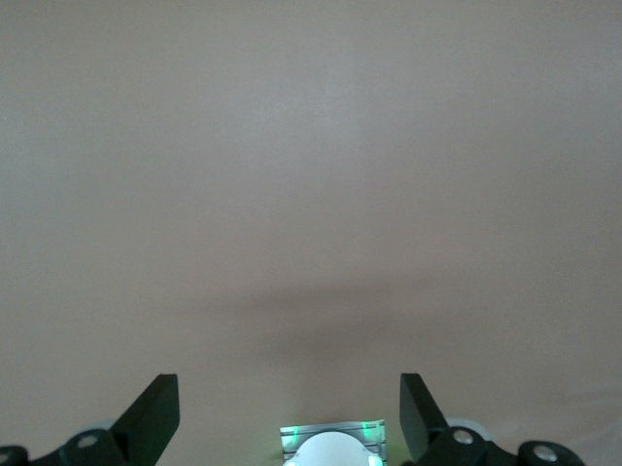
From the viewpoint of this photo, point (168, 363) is 25.4 in away.
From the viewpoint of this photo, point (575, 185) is 22.9 in away.
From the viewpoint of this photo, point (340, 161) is 22.6 in away.
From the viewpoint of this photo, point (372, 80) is 21.6 in away.
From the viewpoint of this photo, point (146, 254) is 23.9 in away.
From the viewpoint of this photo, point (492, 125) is 22.1 in away.
